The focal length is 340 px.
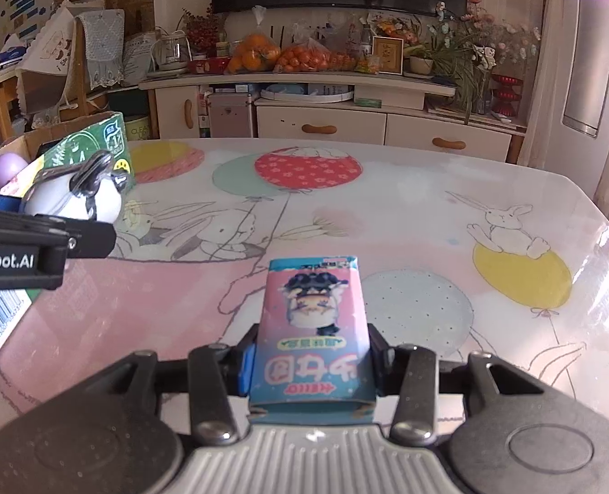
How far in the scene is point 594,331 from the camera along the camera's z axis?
17.5 cm

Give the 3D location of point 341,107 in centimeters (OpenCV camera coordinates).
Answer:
(14.1, -54.2, 122.4)

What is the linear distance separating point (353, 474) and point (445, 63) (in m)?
1.470

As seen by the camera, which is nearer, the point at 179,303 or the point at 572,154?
the point at 179,303

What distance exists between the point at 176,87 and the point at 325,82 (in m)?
0.655

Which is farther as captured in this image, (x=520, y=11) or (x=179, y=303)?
(x=520, y=11)

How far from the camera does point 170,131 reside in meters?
1.411

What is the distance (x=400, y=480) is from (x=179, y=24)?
1.815 m

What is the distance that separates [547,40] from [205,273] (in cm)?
140.1

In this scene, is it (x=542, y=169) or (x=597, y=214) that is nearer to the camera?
(x=597, y=214)

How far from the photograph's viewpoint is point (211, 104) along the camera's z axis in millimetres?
1292

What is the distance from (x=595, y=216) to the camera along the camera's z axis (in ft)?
1.045

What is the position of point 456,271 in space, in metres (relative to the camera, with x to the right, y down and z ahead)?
(0.117, 0.019, 0.241)

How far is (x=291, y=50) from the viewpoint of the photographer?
1.148 m

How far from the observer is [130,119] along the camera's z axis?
56.47 inches

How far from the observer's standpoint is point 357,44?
1176 mm

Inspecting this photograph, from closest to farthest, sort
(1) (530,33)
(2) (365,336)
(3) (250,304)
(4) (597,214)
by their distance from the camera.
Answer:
1. (2) (365,336)
2. (3) (250,304)
3. (4) (597,214)
4. (1) (530,33)

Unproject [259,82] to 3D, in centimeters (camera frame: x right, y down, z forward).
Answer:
(-19.3, -69.7, 130.0)

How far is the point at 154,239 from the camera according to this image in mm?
294

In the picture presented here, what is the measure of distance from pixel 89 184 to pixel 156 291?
0.095 meters

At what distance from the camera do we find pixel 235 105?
1280mm

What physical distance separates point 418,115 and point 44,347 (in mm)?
1300

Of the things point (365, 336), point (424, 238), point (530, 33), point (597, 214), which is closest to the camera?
point (365, 336)
